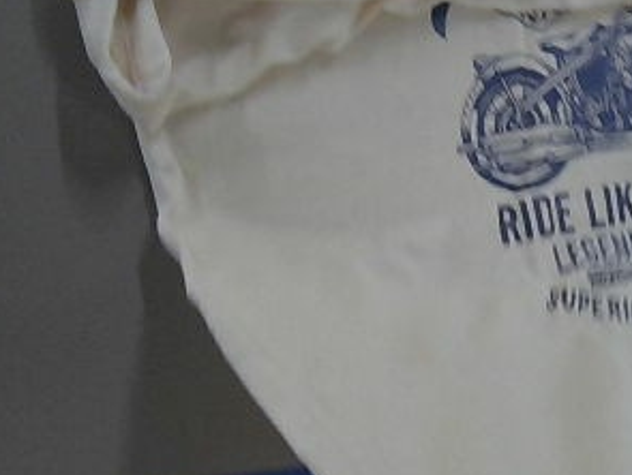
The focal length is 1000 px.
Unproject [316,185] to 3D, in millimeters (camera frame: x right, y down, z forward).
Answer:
(0, -19, 364)

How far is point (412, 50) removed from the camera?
37.5cm

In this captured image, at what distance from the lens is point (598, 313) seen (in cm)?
36.5

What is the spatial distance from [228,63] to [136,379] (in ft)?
0.385

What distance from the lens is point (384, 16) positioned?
1.233 ft

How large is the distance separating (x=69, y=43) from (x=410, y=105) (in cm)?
12.1

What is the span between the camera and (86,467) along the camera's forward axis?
34.6 centimetres

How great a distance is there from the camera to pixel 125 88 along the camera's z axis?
0.355 m

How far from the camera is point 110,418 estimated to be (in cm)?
34.9

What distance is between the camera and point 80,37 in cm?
36.5

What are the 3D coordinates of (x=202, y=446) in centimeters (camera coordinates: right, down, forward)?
(-4.0, 7.3, 35.0)

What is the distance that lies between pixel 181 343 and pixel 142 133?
2.93 inches

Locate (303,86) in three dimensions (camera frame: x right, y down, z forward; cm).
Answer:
(-0.4, -5.4, 36.9)

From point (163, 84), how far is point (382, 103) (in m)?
0.078

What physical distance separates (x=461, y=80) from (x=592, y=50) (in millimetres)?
53

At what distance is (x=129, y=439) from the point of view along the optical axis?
34.8cm

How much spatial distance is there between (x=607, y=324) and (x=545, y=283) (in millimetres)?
28

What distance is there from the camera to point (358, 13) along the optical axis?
0.375 meters
